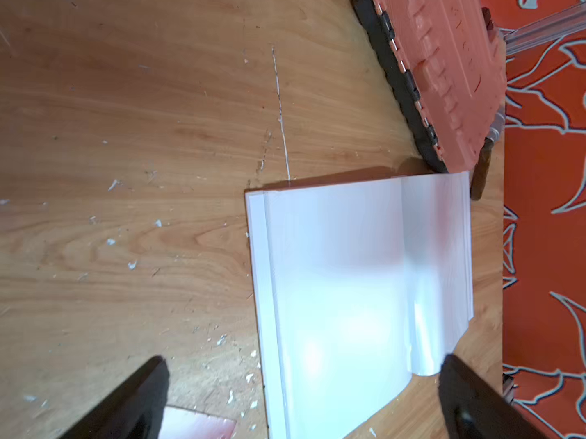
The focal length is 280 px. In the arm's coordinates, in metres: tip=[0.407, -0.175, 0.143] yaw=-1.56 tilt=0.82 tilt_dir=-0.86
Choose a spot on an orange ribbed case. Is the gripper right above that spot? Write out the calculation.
Orange ribbed case: at (454, 60)
Going straight down, the gripper lands at: (191, 295)
Gap right in the image ≈ 0.258 m
Gap up in the image ≈ 0.210 m
Image right, in the arm's axes = (cos(yaw), sin(yaw)) = (cos(-1.56), sin(-1.56)) = (0.011, -1.000)
Image up, in the arm's axes = (-sin(yaw), cos(yaw)) = (1.000, 0.011)
Move = gap right · image right + gap up · image up = 0.258 · (0.011, -1.000) + 0.210 · (1.000, 0.011) = (0.213, -0.256) m
New position = tip + move = (0.407, -0.175) + (0.213, -0.256) = (0.620, -0.431) m
Length of the move = √(0.213² + (-0.256)²) = 0.333 m
Lined up (within 0.02 m)? 0.333 ≥ 0.02, so no
